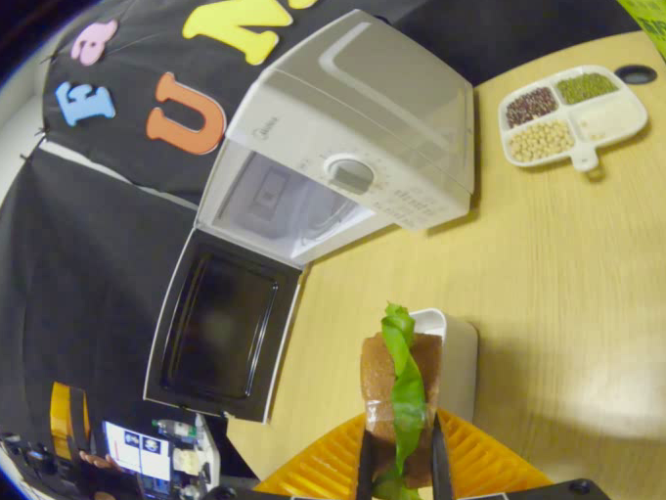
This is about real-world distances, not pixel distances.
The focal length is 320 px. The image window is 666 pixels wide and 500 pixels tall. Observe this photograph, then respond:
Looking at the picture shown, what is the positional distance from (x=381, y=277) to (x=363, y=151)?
203mm

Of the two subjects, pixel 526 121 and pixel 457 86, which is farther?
pixel 457 86

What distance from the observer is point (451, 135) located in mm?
300

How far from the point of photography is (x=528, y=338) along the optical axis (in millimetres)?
181

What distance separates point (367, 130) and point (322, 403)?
37.6cm

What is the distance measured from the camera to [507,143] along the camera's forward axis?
282mm

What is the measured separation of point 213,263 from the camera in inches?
22.01

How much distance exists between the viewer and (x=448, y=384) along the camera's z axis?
0.582ft

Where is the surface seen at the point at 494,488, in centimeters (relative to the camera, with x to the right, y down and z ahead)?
(4.5, 8.0, 5.7)

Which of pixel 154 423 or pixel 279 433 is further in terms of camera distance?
pixel 154 423

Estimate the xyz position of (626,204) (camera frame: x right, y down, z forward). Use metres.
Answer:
(0.211, -0.050, 0.153)

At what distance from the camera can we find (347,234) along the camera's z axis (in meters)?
0.450

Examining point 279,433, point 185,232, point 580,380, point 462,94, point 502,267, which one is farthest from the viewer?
point 185,232

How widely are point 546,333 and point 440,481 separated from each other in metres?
0.156

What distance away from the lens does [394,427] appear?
0.340 feet

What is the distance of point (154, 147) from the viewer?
2.648 ft

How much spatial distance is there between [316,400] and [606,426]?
0.374 metres

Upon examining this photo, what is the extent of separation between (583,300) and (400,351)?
14.2 cm

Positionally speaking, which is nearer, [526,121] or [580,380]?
[580,380]

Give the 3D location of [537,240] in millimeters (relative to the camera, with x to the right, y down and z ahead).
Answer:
(164, -14, 216)

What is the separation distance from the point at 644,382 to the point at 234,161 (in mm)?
445

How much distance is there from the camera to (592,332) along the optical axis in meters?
0.140

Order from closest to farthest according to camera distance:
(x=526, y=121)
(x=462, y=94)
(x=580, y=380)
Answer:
(x=580, y=380), (x=526, y=121), (x=462, y=94)
